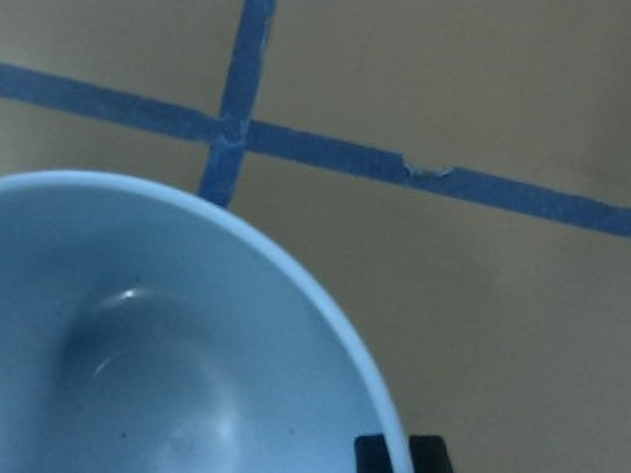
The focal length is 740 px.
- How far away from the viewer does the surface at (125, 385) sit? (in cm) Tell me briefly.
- Maybe 21.5 centimeters.
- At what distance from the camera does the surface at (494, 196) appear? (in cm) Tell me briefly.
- Estimated at 23.6 centimeters.
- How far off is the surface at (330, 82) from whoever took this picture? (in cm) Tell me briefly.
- Estimated at 23.0 centimeters.
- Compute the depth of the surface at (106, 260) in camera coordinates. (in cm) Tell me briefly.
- Around 19.6 centimeters.
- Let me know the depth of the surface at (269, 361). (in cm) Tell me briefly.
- Maybe 20.6 centimeters.
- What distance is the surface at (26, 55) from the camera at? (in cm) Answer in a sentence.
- The camera is 22.4 centimeters from the surface at (26, 55).
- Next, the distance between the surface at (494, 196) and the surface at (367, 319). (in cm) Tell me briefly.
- Roughly 5.7 centimeters.
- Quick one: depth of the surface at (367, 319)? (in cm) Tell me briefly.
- Estimated at 23.8 centimeters.
